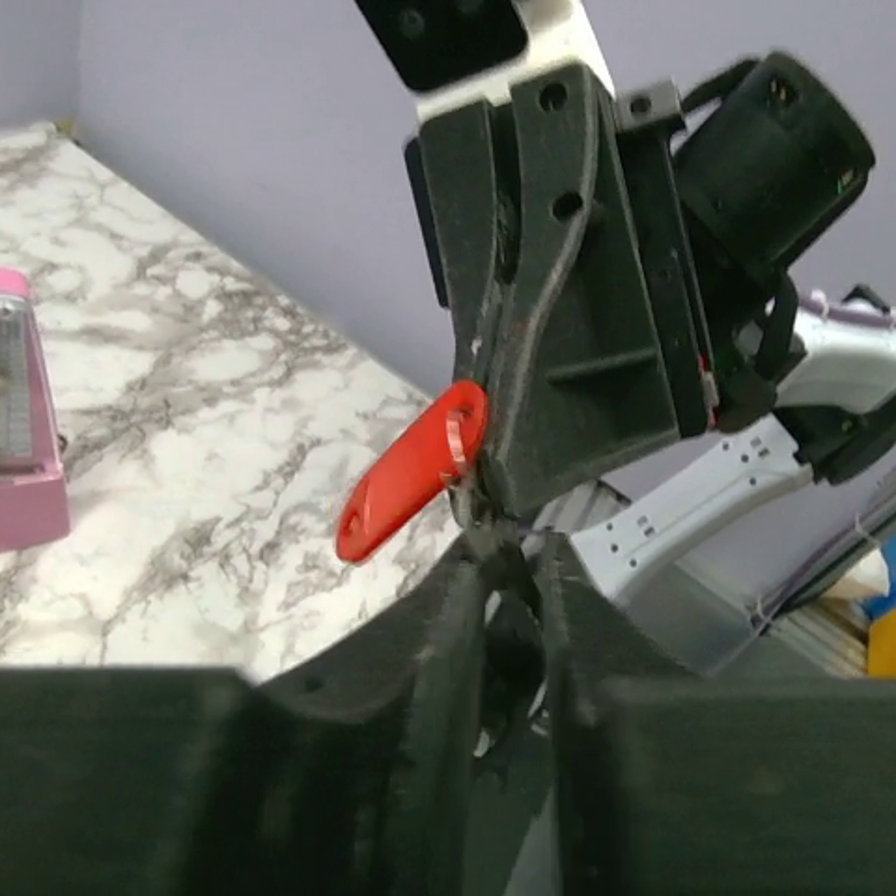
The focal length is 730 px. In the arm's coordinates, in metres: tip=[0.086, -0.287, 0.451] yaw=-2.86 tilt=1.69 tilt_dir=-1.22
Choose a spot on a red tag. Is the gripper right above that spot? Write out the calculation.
Red tag: at (435, 452)
Spot straight below the gripper: (515, 549)
Error right in the picture ≈ -0.025 m
Error up in the picture ≈ -0.003 m
Picture right, in the arm's axes = (cos(yaw), sin(yaw)) = (cos(-2.86), sin(-2.86)) = (-0.961, -0.278)
Picture up, in the arm's axes = (-sin(yaw), cos(yaw)) = (0.278, -0.961)
Move = error right × picture right + error up × picture up = -0.025 × (-0.961, -0.278) + (-0.003) × (0.278, -0.961) = (0.023, 0.010) m
Goal = tip + move = (0.086, -0.287) + (0.023, 0.010) = (0.109, -0.277) m
Distance to move = √(0.023² + 0.010²) = 0.025 m
Lined up (within 0.02 m)? 0.025 ≥ 0.02, so no
